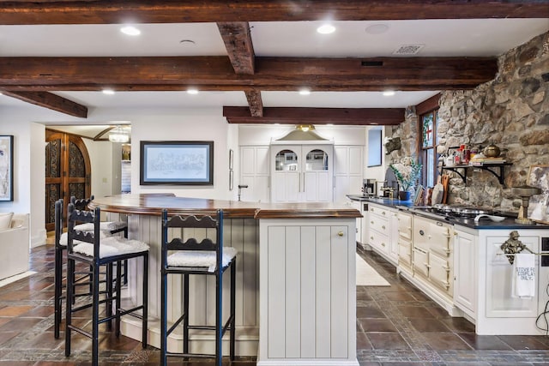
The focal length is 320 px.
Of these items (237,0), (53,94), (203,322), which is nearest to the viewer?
(237,0)

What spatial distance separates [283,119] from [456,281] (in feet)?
12.1

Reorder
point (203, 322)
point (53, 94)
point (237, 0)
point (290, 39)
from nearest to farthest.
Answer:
point (237, 0), point (203, 322), point (290, 39), point (53, 94)

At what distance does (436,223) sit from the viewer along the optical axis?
3.17 metres

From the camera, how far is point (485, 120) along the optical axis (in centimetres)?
342

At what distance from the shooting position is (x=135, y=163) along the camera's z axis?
5.50 metres

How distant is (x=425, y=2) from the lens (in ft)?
6.19

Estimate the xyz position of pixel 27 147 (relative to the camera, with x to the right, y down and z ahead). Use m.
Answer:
(-4.28, -0.62, 5.57)

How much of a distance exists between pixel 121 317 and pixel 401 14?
301 cm

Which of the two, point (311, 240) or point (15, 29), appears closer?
point (311, 240)

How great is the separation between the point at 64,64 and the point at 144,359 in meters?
2.97

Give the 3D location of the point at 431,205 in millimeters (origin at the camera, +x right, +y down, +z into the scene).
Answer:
(2050, 290, 4191)

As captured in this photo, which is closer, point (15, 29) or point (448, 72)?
point (15, 29)

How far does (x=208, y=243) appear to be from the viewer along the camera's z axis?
1.84 metres

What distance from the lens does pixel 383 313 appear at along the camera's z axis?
301 cm

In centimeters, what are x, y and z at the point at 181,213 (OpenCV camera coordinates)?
(-60, 20, 209)

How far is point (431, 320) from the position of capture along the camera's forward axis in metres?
2.87

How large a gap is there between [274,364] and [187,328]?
24.8 inches

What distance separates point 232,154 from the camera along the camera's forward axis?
628 cm

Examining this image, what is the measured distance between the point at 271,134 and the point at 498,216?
5.09m

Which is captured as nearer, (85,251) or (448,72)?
(85,251)

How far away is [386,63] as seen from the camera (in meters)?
3.31

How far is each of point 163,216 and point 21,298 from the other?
8.63 feet
